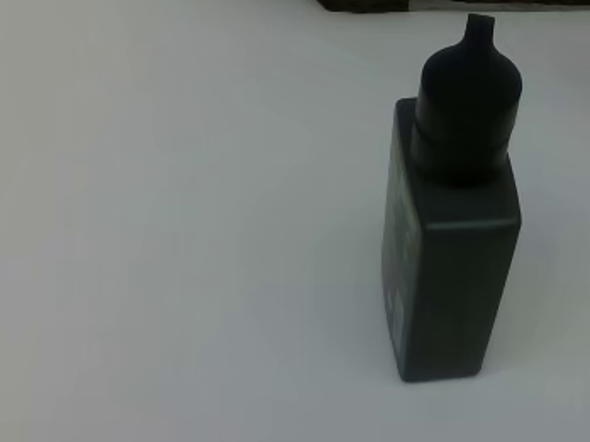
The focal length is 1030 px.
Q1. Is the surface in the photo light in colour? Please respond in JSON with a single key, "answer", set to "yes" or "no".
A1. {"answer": "yes"}

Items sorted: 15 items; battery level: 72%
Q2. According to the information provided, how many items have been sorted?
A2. 15 items

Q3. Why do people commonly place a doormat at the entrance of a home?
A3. A doormat allows people to wipe dirt and moisture from their shoes before entering.

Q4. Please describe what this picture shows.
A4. A dark, rectangular bottle with a black, narrow-tipped top stands on a plain, pale surface, with part of something dark visible at the upper edge.

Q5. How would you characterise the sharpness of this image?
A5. Somewhat soft and slightly blurry.

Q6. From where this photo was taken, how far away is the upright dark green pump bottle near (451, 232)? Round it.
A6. 33 centimetres

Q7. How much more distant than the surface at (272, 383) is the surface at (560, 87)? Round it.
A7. 10 centimetres

